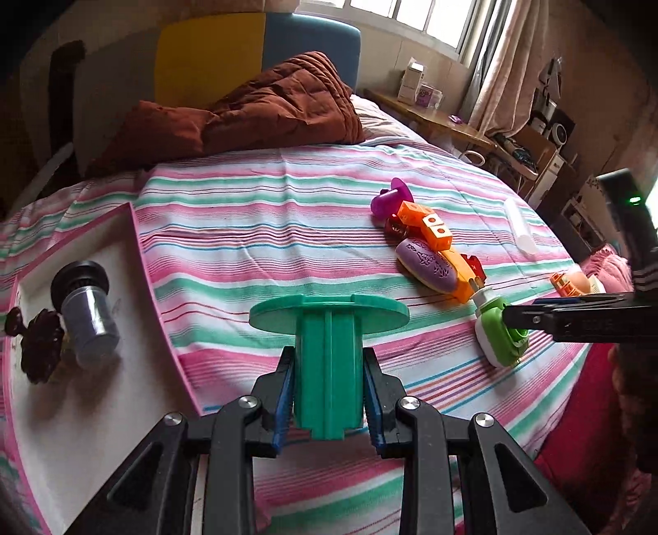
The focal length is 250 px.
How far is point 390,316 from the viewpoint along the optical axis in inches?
4.24

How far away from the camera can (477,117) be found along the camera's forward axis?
1078 millimetres

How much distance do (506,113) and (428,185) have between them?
1457mm

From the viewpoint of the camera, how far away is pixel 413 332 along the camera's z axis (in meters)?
0.20

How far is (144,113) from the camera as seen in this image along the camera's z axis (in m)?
0.23

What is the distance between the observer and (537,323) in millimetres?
136

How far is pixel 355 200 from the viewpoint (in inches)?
12.40

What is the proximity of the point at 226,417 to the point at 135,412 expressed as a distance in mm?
119

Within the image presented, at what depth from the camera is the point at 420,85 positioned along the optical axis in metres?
0.82

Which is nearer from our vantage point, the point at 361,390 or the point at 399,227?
the point at 361,390

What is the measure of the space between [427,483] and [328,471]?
0.11 m

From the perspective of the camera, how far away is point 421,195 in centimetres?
36.3

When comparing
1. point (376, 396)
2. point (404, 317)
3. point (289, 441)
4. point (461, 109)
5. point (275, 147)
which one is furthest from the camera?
point (461, 109)

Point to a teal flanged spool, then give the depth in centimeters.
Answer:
(329,350), 9.1 centimeters

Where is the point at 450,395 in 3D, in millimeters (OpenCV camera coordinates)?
(98, 86, 171)

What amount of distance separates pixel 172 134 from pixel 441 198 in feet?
1.42

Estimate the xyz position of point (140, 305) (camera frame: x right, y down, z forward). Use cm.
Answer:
(-15.0, 1.5, 16.2)

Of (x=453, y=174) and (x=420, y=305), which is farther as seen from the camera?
(x=453, y=174)

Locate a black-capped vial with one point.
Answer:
(89,317)
